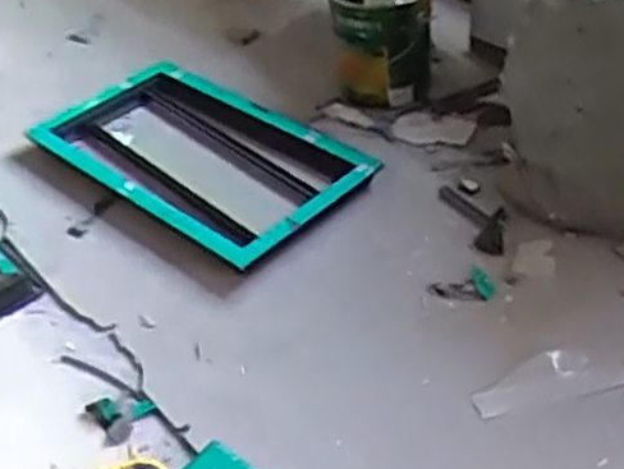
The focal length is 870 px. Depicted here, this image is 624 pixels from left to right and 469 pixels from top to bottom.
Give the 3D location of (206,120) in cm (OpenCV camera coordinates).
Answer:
(-29.2, -31.6, 243.0)

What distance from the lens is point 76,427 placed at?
1.780 m

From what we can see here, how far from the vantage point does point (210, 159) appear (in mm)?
2339

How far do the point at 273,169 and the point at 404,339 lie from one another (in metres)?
0.691

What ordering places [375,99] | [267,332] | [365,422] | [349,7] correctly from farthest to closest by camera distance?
[375,99] → [349,7] → [267,332] → [365,422]

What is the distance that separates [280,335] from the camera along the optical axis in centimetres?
189.3

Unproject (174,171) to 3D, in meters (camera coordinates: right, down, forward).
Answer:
(-0.363, -0.167, 2.336)

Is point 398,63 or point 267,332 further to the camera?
point 398,63

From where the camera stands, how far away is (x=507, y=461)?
1583mm

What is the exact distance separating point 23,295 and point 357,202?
804 millimetres

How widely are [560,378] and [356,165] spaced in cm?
73.8

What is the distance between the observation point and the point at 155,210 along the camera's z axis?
84.76 inches

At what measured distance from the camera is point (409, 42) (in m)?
2.196

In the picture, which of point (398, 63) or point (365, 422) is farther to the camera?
point (398, 63)

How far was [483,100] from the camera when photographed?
7.657 feet

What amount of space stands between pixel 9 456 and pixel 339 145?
1.047 m

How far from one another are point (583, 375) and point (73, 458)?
1015 millimetres

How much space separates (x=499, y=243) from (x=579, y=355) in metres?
0.337

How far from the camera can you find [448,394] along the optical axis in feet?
5.551

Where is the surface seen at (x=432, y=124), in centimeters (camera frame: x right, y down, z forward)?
(32.2, -29.4, 229.7)

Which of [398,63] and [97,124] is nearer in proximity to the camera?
[398,63]

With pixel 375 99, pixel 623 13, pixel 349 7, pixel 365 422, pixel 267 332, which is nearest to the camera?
pixel 623 13

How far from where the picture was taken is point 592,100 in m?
1.645
